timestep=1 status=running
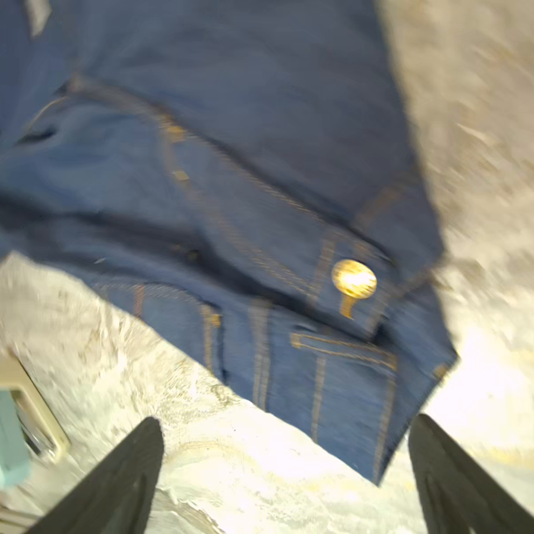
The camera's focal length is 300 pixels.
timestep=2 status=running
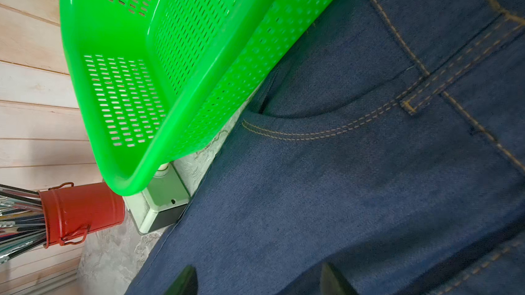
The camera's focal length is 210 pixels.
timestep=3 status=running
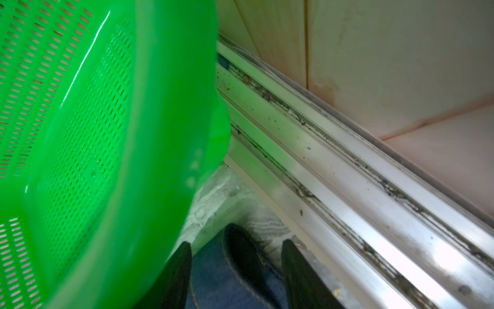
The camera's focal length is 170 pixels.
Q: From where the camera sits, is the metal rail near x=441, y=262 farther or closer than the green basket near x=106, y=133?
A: Closer
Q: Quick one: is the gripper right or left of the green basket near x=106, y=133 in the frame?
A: Right
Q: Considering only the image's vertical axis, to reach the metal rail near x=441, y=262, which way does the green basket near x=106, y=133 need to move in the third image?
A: Down
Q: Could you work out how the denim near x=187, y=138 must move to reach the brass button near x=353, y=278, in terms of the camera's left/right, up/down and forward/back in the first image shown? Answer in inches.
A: Right 4.4 inches, down 3.7 inches, back 1.5 inches
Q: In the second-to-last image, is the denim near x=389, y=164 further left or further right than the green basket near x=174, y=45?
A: Right
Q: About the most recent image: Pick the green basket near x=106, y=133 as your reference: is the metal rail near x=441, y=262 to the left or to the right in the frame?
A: Right
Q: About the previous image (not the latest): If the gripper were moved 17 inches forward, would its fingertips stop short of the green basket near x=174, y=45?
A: No
